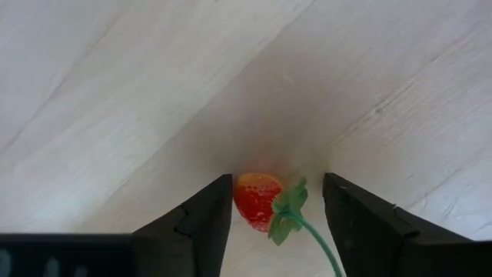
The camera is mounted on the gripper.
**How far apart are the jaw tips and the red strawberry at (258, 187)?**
15 mm

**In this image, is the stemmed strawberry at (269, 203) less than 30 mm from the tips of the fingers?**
Yes

